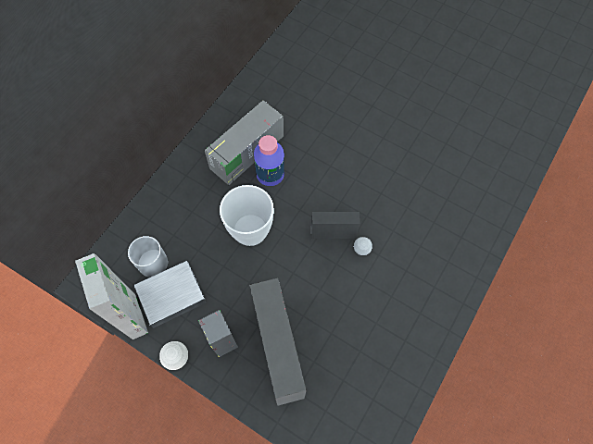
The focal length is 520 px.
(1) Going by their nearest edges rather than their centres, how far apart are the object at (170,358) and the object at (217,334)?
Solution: 3.7 cm.
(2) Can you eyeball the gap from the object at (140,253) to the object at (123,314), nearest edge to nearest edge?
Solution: 3.4 cm.
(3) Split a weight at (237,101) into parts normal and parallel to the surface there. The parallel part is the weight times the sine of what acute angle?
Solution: 0 degrees.
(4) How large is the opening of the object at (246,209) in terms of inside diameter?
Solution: 8.0 cm.
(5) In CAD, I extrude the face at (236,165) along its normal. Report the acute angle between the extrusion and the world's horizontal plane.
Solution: 0 degrees.
